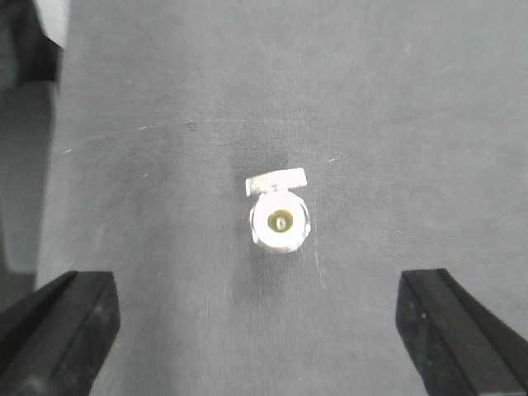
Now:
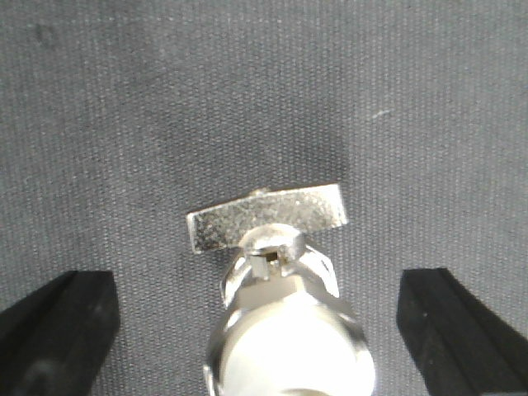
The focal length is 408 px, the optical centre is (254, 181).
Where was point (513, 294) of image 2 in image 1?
[407, 235]
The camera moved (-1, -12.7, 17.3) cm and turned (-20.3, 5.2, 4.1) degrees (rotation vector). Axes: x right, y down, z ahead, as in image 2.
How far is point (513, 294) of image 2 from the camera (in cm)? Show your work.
In image 1: (407, 235)
Lens distortion: small
With the camera's turn undone = (407, 235) rotated by (20.3, -5.2, -4.1) degrees = (367, 79)
Disparity in y = 79 - 294 = -215 px
Pixels from centre = 79 - 181 = -102 px
Depth = (focal length × move down - pixels from centre × move ahead) / disparity = (408 × (-12.7) - (-102) × 17.3) / (-215) = (-5181.6 - (-1764.6)) / (-215) = -3417 / (-215) = 15.9 cm
